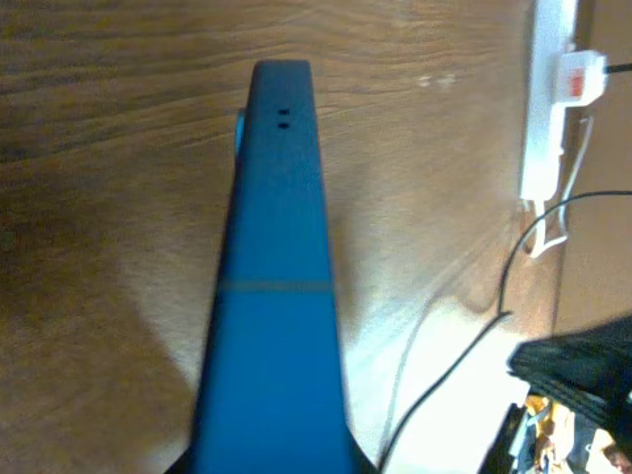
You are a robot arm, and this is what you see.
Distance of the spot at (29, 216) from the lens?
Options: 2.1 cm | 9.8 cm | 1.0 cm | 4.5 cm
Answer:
9.8 cm
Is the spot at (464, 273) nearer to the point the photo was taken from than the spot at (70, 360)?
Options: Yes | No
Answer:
No
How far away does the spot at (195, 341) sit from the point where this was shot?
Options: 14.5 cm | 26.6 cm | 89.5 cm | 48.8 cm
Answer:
14.5 cm
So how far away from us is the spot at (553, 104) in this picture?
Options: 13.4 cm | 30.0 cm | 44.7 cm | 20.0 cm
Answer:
44.7 cm
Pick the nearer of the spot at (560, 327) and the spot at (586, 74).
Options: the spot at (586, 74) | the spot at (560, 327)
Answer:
the spot at (586, 74)
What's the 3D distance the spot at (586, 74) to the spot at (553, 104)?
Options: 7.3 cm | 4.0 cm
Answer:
4.0 cm
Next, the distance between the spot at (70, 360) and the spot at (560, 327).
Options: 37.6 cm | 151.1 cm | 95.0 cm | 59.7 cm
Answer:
95.0 cm
